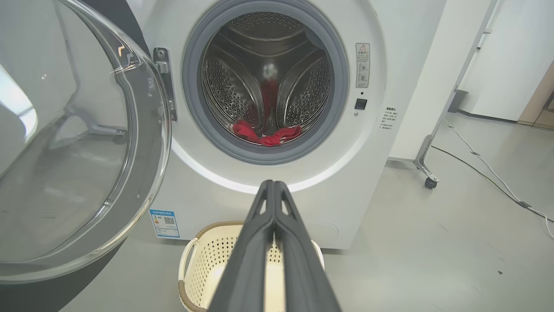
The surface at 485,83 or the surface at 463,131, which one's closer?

the surface at 463,131

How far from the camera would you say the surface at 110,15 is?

about 24 centimetres

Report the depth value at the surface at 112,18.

about 24 centimetres

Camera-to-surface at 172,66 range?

about 36 centimetres

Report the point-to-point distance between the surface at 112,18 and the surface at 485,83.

about 347 centimetres

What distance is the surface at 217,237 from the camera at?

about 50 centimetres

